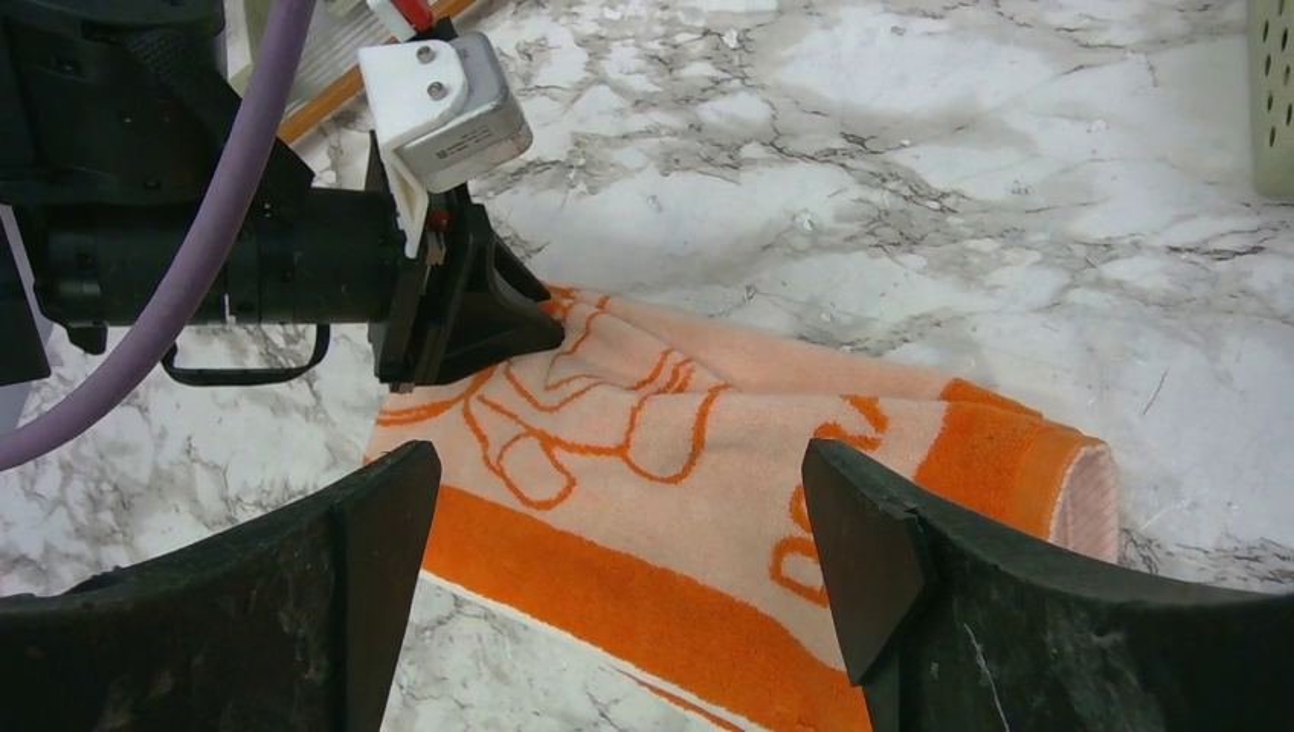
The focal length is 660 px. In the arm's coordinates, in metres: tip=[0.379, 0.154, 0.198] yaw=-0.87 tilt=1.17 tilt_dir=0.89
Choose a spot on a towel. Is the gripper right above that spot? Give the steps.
Towel: at (621, 522)
Where the gripper would land: (775, 492)
Offset right in the picture ≈ -0.076 m
Offset up in the picture ≈ -0.011 m
Picture right, in the arm's axes = (cos(yaw), sin(yaw)) = (cos(-0.87), sin(-0.87)) = (0.645, -0.764)
Picture up, in the arm's axes = (-sin(yaw), cos(yaw)) = (0.764, 0.645)
Move = offset right * picture right + offset up * picture up = -0.076 * (0.645, -0.764) + (-0.011) * (0.764, 0.645) = (-0.057, 0.051) m
Goal = tip + move = (0.379, 0.154) + (-0.057, 0.051) = (0.322, 0.205) m
Length of the move = sqrt((-0.057)^2 + 0.051^2) = 0.076 m
Lined up (within 0.02 m)? 0.076 >= 0.02, so no
